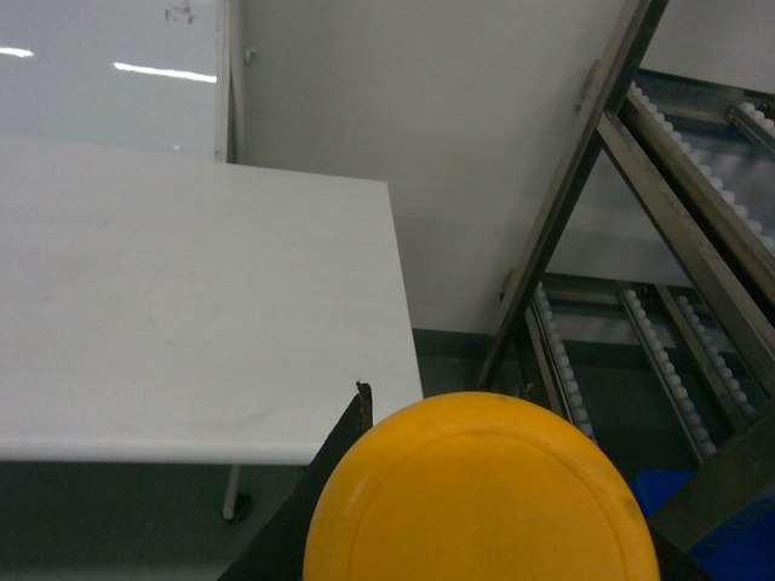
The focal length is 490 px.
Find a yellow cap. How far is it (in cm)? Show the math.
Location: (480, 487)
Endpoints: (326, 486), (627, 486)
Apparent size = 627 - 326 = 301 px
Physical size ≈ 4.0 cm
Distance from the camera = focal length × physical size / apparent size = 490 × 4.0 / 301 = 6.5 cm
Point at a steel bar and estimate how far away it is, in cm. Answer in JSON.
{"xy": [728, 299], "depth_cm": 59.6}
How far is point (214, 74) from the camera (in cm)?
69.9
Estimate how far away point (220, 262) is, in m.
0.55
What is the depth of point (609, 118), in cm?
87.3
